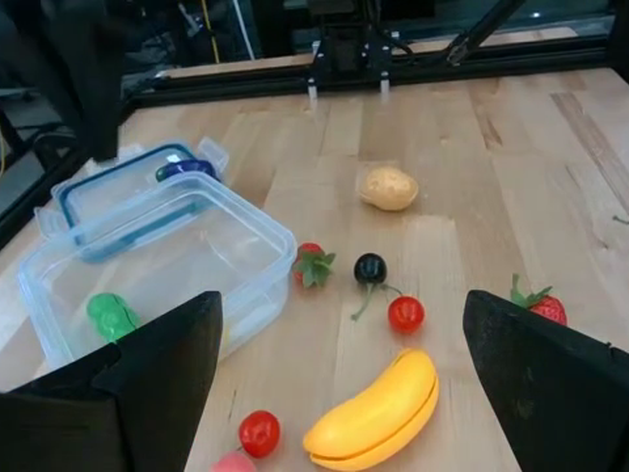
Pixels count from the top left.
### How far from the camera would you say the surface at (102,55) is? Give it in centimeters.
20.8 centimeters

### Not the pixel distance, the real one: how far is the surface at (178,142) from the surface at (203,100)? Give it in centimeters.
13.4 centimeters

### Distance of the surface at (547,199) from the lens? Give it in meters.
0.395 meters

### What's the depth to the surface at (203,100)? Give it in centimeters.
68.1 centimeters

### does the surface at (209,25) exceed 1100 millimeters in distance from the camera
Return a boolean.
True

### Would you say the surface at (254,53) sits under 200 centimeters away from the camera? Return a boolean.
True

